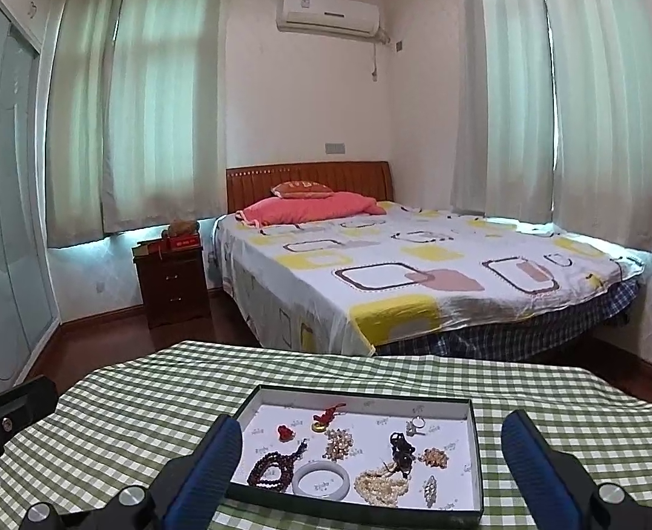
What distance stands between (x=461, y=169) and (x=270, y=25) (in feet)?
6.194

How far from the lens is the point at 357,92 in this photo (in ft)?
9.620

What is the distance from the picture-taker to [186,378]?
65.3 cm

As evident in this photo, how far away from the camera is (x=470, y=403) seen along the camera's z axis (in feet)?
1.545

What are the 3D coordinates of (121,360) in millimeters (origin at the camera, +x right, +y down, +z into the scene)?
(-1184, 493, 1839)

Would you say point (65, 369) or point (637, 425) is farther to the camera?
point (65, 369)

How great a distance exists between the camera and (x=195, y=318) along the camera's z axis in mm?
2363

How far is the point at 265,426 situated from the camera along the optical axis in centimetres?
50.7

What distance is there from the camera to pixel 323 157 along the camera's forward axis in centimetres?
295.3

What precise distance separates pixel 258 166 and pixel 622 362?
8.697 feet

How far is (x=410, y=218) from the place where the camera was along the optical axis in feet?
7.471

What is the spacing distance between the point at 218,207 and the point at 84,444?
2.220 meters

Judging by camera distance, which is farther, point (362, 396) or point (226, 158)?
point (226, 158)

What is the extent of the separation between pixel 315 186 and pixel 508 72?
1452 mm

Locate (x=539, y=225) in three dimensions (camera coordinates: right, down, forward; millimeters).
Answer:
(1126, -247, 1753)

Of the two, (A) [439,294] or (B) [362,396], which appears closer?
(B) [362,396]

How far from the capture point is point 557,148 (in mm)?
1607
